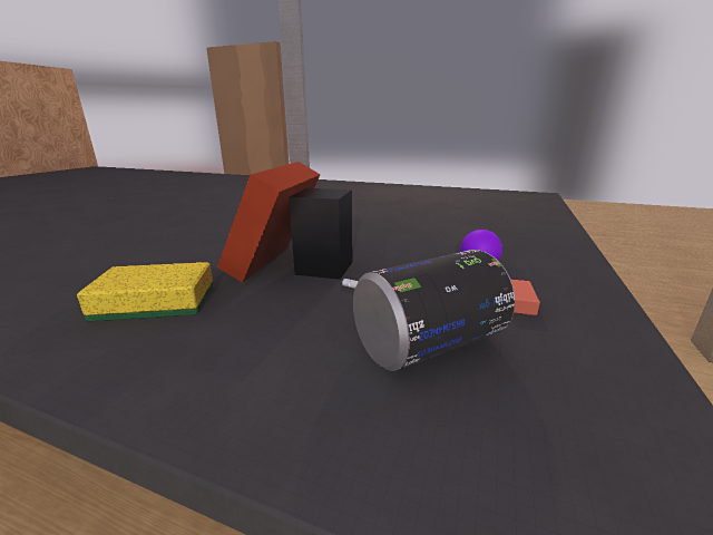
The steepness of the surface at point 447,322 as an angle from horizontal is 77°.
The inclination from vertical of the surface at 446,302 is 34°.
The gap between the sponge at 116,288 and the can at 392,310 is 0.16 meters.
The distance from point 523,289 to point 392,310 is 0.19 meters.
